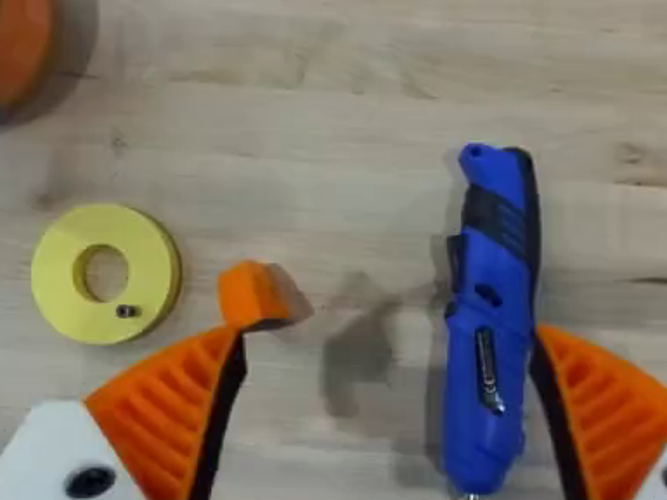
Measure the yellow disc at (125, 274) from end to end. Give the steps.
True size ≈ 9.3 cm
Edges: (32, 274), (179, 274)
Size in the image = 179 − 32 = 147 px
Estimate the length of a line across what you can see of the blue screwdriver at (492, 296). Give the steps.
True size ≈ 20.0 cm
Edges: (487, 494), (496, 150)
Size in the image = √((496 − 487)² + (494 − 150)²) = 344 px
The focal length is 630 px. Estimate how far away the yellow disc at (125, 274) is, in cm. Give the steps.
Distance = focal length × true size / size in the image = 630 × 9.3 / 147 = 39.9 cm
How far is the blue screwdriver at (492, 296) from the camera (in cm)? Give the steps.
Distance = focal length × true size / size in the image = 630 × 20.0 / 344 = 36.6 cm
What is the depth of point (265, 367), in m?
0.41
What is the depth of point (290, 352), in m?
0.41
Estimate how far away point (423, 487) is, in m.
0.40
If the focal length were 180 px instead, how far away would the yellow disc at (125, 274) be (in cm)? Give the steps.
Distance = focal length × true size / size in the image = 180 × 9.3 / 147 = 11.4 cm
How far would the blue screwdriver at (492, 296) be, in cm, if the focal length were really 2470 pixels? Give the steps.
Distance = focal length × true size / size in the image = 2470 × 20.0 / 344 = 143.6 cm
